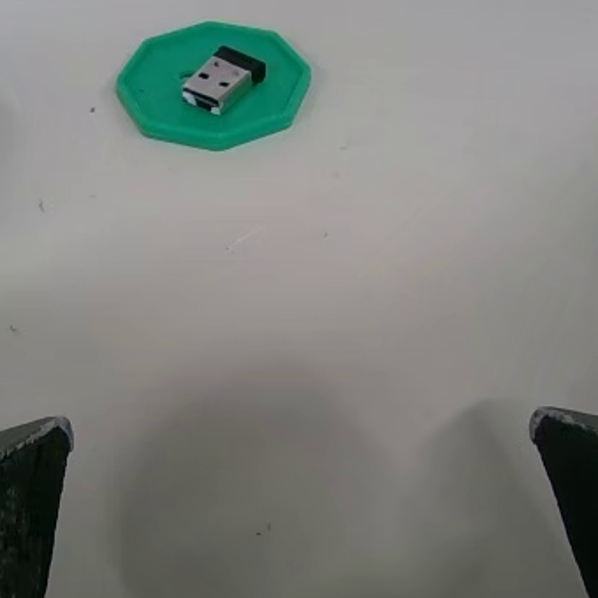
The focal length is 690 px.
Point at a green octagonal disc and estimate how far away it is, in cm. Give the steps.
Pixel: (150, 85)
Edge pixels: (123, 68), (301, 101)
Size in the image = √((301 - 123)² + (101 - 68)²) = 181 px
Physical size ≈ 4.7 cm
Distance = focal length · physical size / size in the image = 690 · 4.7 / 181 = 17.9 cm
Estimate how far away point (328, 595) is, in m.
0.107
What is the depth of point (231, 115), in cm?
17.0
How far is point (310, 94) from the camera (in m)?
0.181
